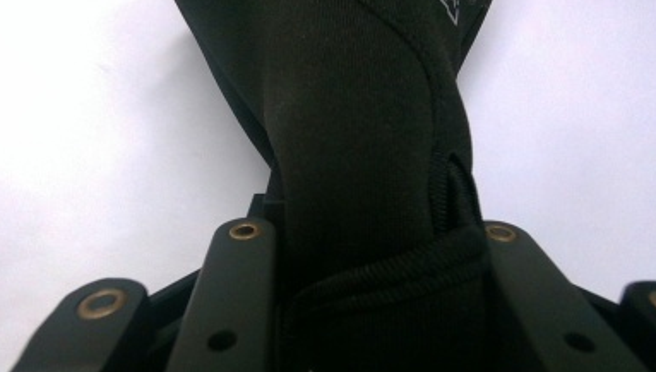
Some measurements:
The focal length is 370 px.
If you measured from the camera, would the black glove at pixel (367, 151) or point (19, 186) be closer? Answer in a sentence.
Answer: Out of the black glove at pixel (367, 151) and point (19, 186), closest to the camera is the black glove at pixel (367, 151).
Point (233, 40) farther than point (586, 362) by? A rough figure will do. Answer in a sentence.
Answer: The distance from the camera to point (233, 40) minus the distance to point (586, 362) comes out to 5 cm.
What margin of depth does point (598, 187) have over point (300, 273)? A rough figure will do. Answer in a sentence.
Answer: Seen from the camera, point (598, 187) lies further off than point (300, 273) by about 7 cm.
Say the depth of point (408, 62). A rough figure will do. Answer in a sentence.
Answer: The depth of point (408, 62) is 7 cm.
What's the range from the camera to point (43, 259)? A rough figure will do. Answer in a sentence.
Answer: The estimated depth of point (43, 259) from the camera is 13 cm.
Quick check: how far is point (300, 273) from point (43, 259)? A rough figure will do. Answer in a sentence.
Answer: Measured point to point, point (300, 273) and point (43, 259) are 10 cm apart.
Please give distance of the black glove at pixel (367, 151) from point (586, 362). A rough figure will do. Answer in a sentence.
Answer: Going straight from the black glove at pixel (367, 151) to point (586, 362) covers 5 cm.
